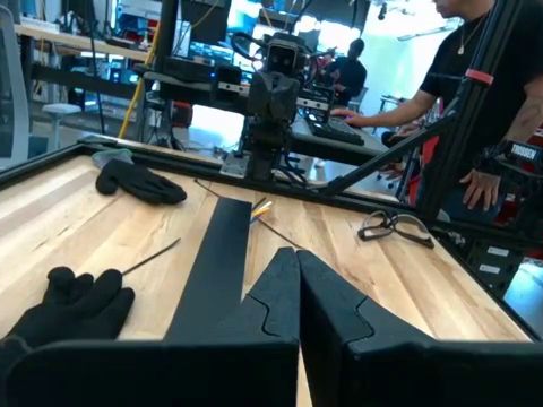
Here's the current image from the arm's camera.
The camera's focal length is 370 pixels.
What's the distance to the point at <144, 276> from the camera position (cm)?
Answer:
40.0 centimeters
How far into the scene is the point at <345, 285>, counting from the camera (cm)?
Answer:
8.1 centimeters
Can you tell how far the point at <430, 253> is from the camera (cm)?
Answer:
63.0 centimeters
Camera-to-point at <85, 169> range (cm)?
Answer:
66.6 centimeters
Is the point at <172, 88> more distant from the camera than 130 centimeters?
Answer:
Nope
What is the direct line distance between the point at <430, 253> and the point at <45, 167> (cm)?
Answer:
67.9 centimeters
